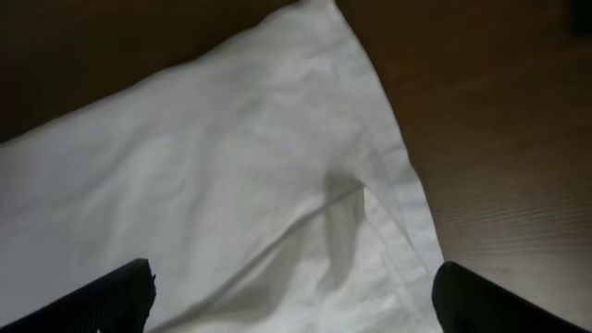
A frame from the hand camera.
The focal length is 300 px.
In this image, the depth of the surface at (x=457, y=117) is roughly 20.5 centimeters.
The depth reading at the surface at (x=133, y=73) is 23.7 centimeters.
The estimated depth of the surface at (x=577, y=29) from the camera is 18.7 centimeters.
